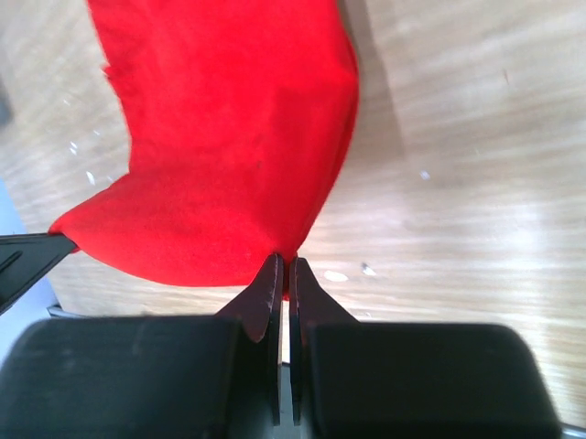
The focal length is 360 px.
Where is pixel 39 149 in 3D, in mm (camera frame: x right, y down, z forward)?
(-366, -100, 509)

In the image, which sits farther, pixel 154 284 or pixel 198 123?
pixel 154 284

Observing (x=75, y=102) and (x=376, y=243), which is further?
(x=75, y=102)

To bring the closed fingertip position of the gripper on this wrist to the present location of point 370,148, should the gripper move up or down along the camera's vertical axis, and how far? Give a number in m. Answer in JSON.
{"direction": "up", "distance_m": 0.062}

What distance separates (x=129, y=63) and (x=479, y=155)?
293 millimetres

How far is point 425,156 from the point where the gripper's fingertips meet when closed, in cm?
10.9

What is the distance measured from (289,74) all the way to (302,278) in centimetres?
15.4

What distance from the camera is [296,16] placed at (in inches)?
8.25

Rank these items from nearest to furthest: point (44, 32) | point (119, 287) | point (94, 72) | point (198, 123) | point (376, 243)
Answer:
point (376, 243) < point (198, 123) < point (94, 72) < point (44, 32) < point (119, 287)

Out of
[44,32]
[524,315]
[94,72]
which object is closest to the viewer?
[524,315]

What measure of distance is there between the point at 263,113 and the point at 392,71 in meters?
0.086

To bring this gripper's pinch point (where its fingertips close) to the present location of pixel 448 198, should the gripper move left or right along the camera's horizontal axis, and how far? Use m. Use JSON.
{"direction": "right", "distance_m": 0.091}

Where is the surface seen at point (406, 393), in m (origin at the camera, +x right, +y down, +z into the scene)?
(0.010, 0.015, 0.031)

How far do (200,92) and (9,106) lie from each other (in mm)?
429

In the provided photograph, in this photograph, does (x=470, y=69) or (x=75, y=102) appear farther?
(x=75, y=102)

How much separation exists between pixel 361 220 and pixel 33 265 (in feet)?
0.818

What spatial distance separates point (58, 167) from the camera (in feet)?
1.624

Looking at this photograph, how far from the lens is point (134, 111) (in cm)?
32.7

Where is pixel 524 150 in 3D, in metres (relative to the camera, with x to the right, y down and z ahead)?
(0.113, -0.034, 0.175)

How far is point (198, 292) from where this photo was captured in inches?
15.56

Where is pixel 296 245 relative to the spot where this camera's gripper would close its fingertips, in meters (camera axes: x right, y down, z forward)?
(0.004, -0.007, 0.003)

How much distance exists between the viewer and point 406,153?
20.9 cm

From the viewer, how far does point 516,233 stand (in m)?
0.190

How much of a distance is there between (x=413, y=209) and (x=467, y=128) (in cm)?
5.6

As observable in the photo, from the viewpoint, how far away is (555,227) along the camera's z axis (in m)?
0.179

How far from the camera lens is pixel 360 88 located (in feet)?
0.694

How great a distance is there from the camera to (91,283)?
22.79 inches
